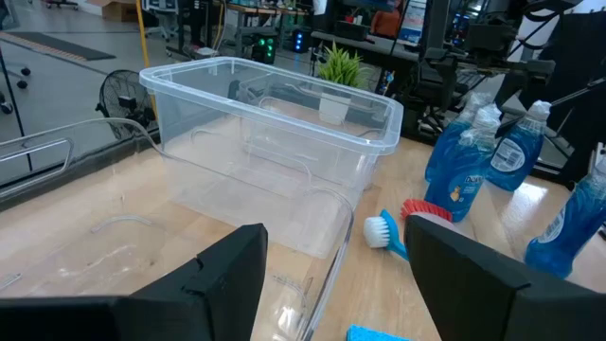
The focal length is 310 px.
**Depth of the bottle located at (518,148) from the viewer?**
about 0.557 m

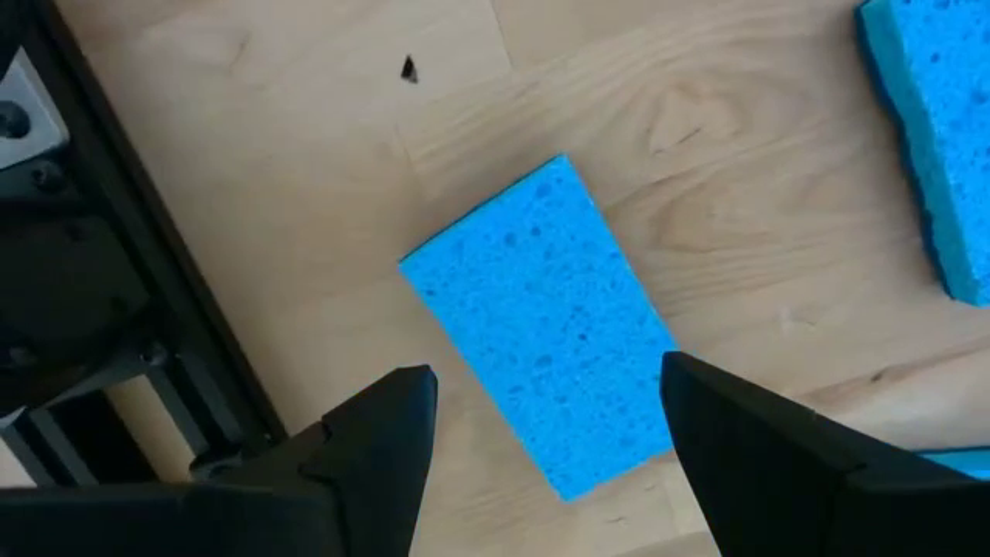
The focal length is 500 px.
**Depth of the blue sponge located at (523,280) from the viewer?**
about 0.160 m

